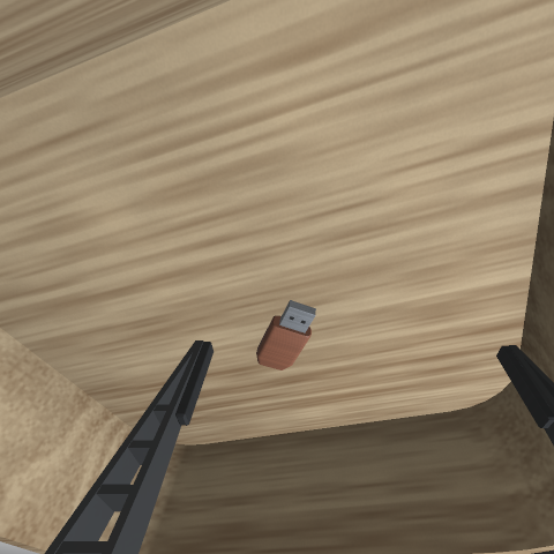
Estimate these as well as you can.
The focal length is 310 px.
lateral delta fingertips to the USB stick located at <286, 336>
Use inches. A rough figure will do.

left by 1 inch

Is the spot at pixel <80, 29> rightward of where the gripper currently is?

no

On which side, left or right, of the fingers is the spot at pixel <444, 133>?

right

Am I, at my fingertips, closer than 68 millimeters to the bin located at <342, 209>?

yes

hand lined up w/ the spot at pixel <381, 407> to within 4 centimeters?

no

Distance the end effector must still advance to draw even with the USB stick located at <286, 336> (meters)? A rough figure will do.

approximately 0.03 meters

